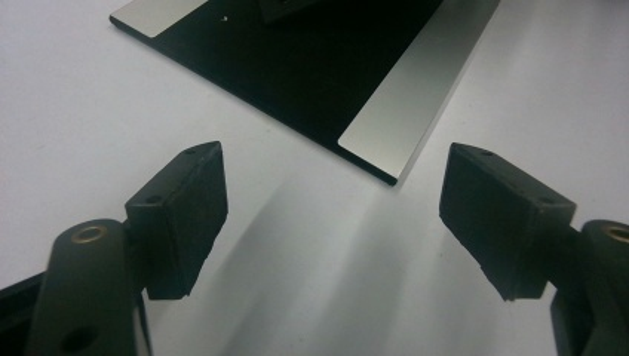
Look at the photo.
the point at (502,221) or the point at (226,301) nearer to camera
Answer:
the point at (502,221)
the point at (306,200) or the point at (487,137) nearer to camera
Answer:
the point at (306,200)
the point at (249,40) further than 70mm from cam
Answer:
yes
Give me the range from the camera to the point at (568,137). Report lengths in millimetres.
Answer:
roughly 155mm
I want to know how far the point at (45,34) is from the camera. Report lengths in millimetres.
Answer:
roughly 153mm
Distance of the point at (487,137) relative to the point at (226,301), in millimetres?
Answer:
roughly 133mm
